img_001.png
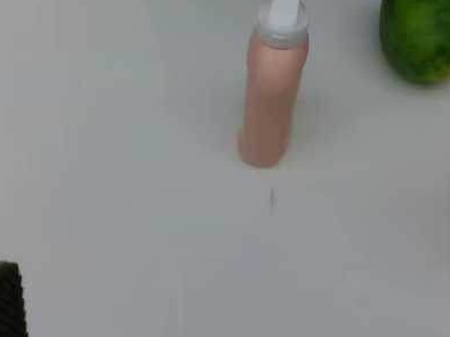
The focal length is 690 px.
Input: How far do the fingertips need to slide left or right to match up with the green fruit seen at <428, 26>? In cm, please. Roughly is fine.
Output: 12 centimetres right
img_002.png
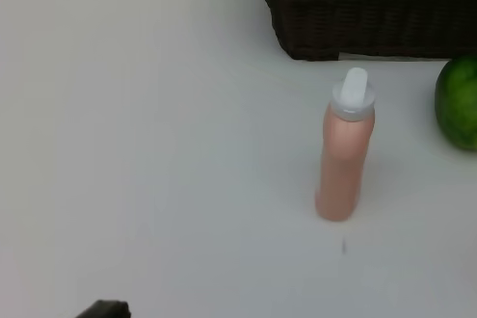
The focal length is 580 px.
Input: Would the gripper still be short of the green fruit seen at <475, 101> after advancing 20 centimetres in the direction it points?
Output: yes
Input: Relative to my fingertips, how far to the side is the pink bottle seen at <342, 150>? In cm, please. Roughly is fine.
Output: 2 centimetres right
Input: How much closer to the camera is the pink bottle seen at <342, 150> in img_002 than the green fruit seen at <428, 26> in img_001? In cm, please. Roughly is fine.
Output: 7 centimetres
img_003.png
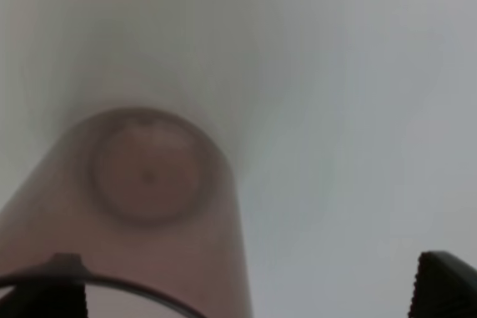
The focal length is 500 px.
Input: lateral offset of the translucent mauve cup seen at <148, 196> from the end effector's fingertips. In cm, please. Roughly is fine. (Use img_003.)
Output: 4 centimetres left
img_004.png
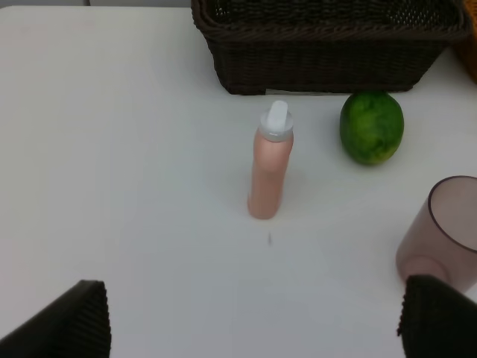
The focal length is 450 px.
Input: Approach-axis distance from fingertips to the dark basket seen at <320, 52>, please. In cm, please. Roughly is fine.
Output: 39 centimetres
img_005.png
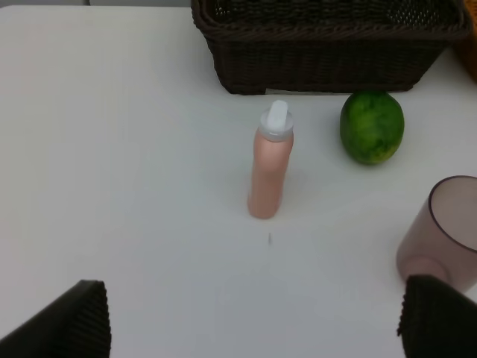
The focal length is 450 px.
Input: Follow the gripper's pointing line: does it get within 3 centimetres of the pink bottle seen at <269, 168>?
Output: no
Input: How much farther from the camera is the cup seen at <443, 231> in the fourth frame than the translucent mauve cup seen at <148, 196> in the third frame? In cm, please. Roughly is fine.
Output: 13 centimetres
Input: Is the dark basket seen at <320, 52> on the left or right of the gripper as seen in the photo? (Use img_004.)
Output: right
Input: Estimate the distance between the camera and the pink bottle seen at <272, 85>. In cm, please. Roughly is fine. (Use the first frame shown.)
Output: 37 centimetres
